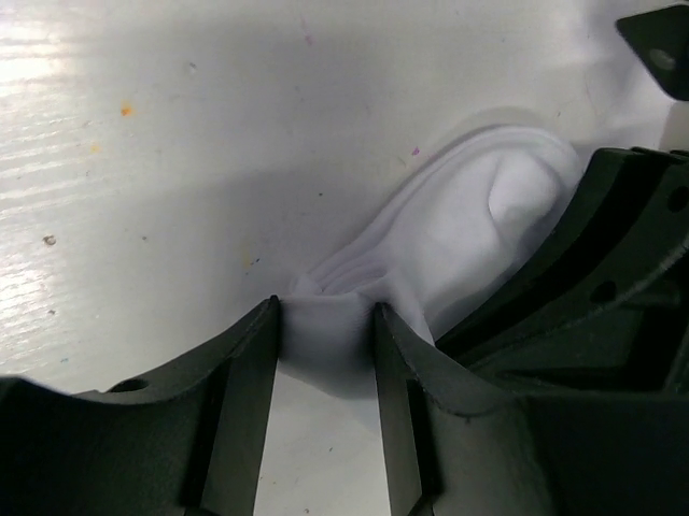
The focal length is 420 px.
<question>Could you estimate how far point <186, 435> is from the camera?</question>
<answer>It's 64 mm away.</answer>
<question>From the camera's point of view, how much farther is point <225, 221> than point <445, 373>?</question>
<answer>That's about 54 mm.</answer>
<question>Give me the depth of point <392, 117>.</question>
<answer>149 mm from the camera.</answer>
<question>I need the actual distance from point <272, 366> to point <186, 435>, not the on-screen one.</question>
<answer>Straight line: 70 mm.</answer>
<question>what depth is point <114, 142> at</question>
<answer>118 mm or so.</answer>
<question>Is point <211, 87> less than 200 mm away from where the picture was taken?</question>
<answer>yes</answer>
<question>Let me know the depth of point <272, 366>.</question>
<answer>About 134 mm.</answer>
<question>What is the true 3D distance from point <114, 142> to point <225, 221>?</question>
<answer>Around 39 mm.</answer>
